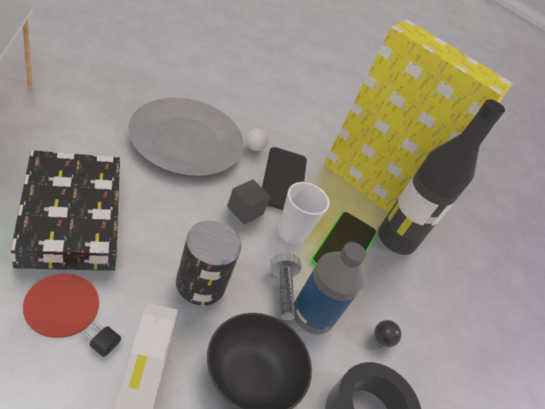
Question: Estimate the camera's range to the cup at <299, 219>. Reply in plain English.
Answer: Estimated at 797 millimeters.

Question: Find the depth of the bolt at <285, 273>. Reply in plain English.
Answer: The camera is 764 millimeters from the bolt at <285, 273>.

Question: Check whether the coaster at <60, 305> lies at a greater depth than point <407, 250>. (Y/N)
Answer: N

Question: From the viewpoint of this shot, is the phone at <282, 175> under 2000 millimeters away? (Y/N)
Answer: Y

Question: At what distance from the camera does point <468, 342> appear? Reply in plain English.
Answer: Estimated at 818 millimeters.

